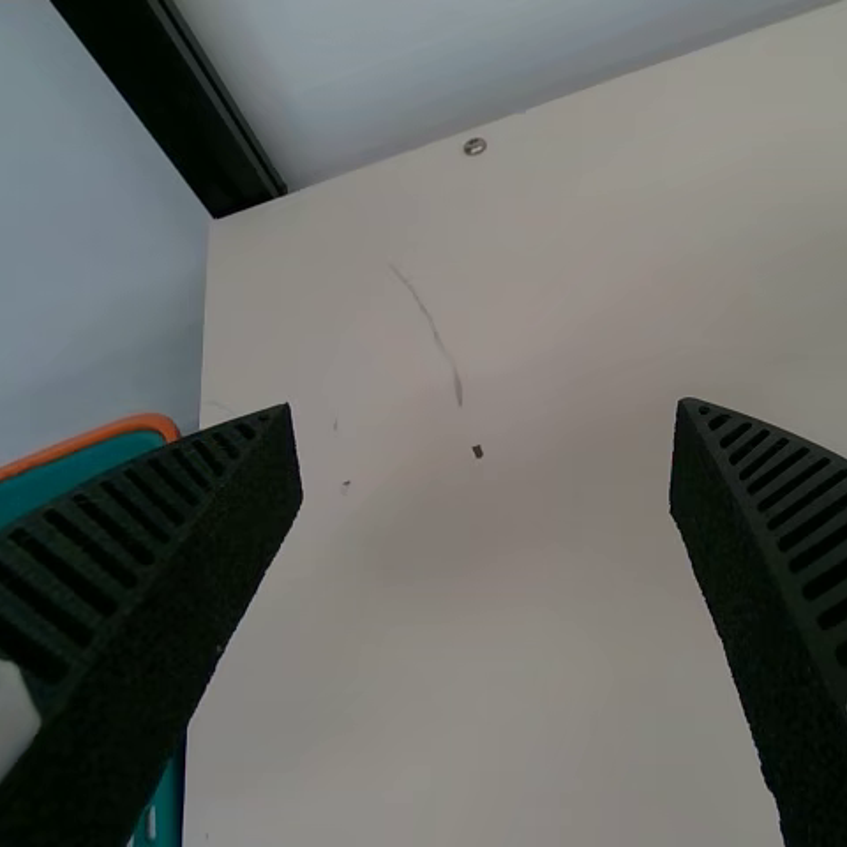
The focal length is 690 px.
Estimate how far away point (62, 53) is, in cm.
38.1
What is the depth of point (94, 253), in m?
0.48
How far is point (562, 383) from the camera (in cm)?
29.9
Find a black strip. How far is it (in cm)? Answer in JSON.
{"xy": [143, 44], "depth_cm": 34.5}
